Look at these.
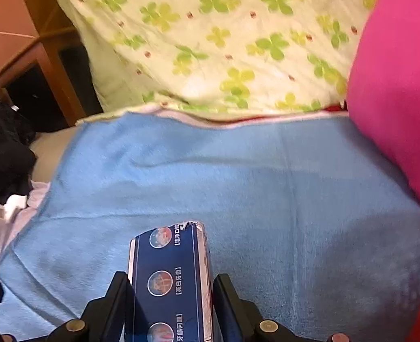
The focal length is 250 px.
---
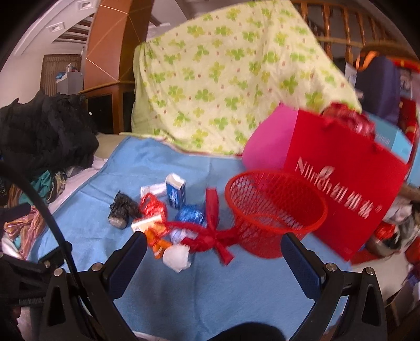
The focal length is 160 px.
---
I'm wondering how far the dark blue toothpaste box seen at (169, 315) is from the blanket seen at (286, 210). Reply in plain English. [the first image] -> Somewhere around 23.1 centimetres.
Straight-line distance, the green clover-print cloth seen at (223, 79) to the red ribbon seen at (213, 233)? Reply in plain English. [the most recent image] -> roughly 99.9 centimetres
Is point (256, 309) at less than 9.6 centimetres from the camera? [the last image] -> No
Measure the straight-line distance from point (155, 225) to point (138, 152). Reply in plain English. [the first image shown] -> That's roughly 21.8 centimetres.
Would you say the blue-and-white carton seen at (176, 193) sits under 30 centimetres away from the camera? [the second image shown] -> No
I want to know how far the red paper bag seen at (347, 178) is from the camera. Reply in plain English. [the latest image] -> Estimated at 27.1 centimetres.
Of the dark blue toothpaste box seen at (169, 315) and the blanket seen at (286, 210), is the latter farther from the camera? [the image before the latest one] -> Yes
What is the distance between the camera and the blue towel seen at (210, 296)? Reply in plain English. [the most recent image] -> Maybe 25.2 centimetres.
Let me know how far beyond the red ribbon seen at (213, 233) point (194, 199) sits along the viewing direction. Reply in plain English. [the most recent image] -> 21.4 centimetres farther.
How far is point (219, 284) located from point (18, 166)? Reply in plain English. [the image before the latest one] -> Around 68.7 centimetres, point to point.
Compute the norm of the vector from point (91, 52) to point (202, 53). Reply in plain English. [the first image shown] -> Roughly 45.7 centimetres in a straight line.
